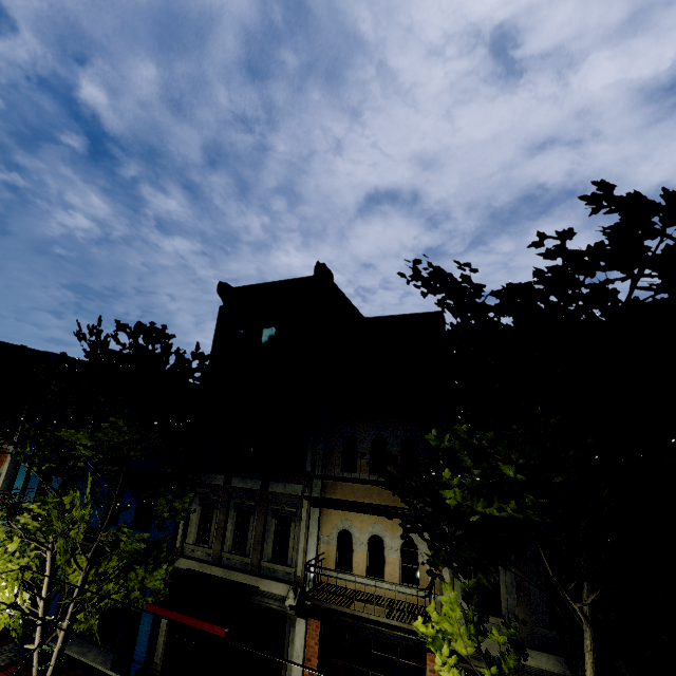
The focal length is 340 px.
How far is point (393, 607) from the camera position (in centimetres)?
882

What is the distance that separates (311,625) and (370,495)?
3.85 metres

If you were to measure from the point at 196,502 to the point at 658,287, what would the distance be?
47.0ft

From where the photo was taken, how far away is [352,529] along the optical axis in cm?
1032

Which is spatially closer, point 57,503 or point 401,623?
point 401,623

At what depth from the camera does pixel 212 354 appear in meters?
14.5

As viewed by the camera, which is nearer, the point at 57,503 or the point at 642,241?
the point at 642,241

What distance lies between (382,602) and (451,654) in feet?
10.9

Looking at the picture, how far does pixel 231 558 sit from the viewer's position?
11406 millimetres

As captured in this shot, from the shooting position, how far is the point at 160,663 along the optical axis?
1110cm

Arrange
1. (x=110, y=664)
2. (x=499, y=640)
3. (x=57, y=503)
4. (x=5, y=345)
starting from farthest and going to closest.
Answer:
(x=5, y=345), (x=110, y=664), (x=57, y=503), (x=499, y=640)

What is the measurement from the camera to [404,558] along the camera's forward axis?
9727mm

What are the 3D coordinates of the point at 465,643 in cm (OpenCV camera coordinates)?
(227, 546, 603)

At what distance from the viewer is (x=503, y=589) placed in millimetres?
8352

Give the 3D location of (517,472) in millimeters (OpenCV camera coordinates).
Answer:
(2371, 1784, 4477)

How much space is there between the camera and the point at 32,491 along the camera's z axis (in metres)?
16.1

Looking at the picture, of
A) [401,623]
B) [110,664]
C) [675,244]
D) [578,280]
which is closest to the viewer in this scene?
[675,244]

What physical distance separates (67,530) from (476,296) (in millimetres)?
11346

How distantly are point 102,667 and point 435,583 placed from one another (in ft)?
39.4

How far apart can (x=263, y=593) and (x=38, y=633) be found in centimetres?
594

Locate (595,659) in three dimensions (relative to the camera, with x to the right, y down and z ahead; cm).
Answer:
(377, 471, 495)

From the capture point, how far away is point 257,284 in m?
14.3

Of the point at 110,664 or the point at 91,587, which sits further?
the point at 110,664
